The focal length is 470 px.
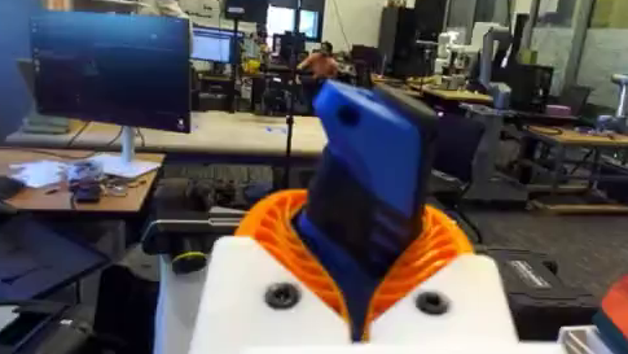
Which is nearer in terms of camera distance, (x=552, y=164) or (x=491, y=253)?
(x=491, y=253)

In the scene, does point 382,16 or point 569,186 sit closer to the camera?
point 569,186

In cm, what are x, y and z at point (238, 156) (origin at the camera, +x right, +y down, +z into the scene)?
(-32.0, -9.0, 206.5)

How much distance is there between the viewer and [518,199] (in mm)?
3977

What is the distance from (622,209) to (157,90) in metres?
4.180

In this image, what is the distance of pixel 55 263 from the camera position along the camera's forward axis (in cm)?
88.1

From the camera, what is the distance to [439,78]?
14.187 feet

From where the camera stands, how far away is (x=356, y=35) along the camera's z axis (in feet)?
20.235

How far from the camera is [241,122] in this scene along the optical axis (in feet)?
8.269

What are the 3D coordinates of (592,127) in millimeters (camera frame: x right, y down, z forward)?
(2495, -441, 4064)

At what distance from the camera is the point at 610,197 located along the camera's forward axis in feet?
14.119

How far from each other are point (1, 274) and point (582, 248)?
3541mm

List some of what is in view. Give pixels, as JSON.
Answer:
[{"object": "screwdriver", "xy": [368, 186]}]

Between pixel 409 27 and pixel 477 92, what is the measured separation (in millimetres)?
2016

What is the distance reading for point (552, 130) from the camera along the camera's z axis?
387.4 cm

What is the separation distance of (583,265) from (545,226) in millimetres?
652

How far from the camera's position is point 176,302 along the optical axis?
0.933 ft

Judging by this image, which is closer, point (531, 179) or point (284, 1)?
point (531, 179)
